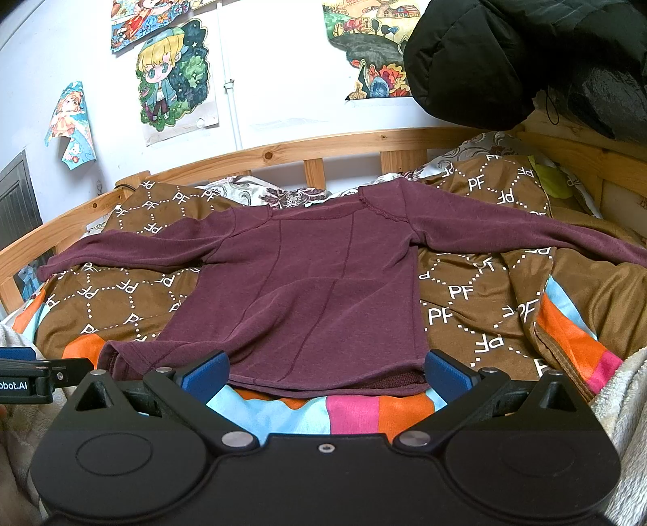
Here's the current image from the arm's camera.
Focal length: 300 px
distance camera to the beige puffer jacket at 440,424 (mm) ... not in this picture
black padded jacket pixel ... 525,56
